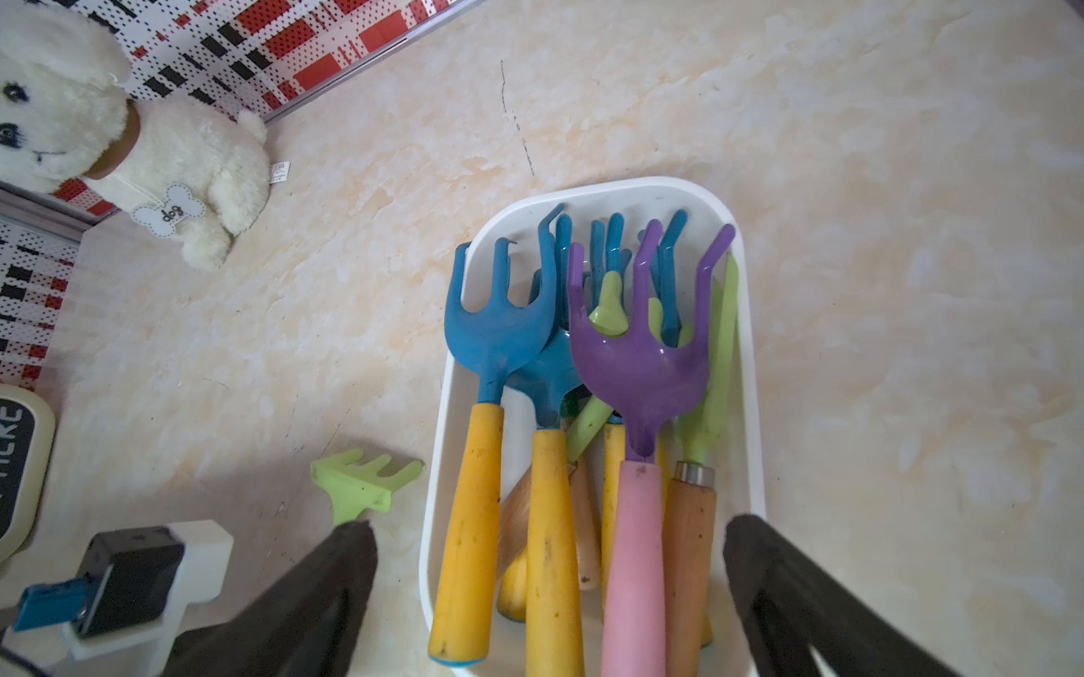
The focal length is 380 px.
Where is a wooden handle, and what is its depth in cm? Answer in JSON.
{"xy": [457, 636], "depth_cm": 15.4}
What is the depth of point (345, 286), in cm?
37.7
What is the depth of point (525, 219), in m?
0.251
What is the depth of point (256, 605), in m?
0.069
